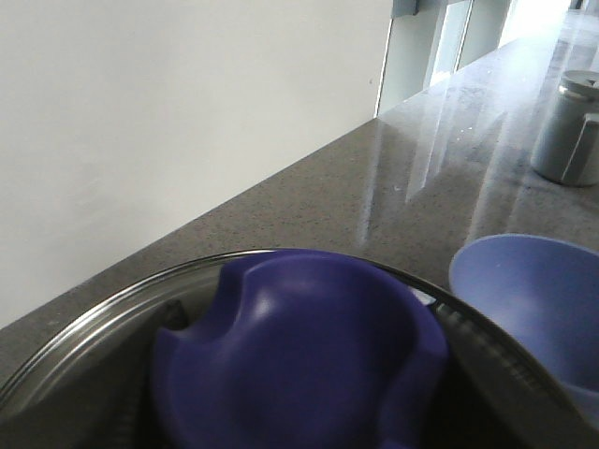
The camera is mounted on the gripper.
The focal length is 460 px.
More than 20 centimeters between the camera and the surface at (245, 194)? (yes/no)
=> yes
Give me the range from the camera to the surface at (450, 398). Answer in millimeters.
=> It's 81 millimeters away.
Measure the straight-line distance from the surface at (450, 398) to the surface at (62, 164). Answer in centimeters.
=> Best guess: 31.6 centimeters.
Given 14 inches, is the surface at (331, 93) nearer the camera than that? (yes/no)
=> no
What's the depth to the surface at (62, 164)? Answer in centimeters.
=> It's roughly 32.4 centimeters from the lens.
